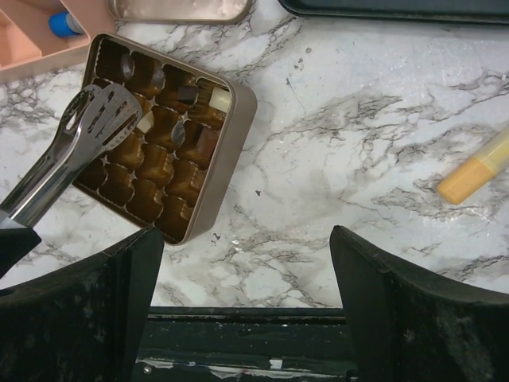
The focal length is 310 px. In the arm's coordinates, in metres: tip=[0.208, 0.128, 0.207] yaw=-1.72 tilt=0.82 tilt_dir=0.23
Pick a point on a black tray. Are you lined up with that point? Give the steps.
Black tray: at (487, 12)
Spot straight below the gripper: (320, 189)
Offset right in the picture: about 0.137 m
Offset up in the picture: about 0.151 m
Picture right, in the arm's axes = (cos(yaw), sin(yaw)) = (cos(-1.72), sin(-1.72)) = (-0.149, -0.989)
Picture up, in the arm's axes = (-sin(yaw), cos(yaw)) = (0.989, -0.149)
Move = offset right * picture right + offset up * picture up = 0.137 * (-0.149, -0.989) + 0.151 * (0.989, -0.149) = (0.129, -0.158) m
New position = tip + move = (0.208, 0.128) + (0.129, -0.158) = (0.337, -0.030) m
Distance to move = sqrt(0.129^2 + (-0.158)^2) = 0.204 m
Lined up (within 0.02 m)? 0.204 >= 0.02, so no
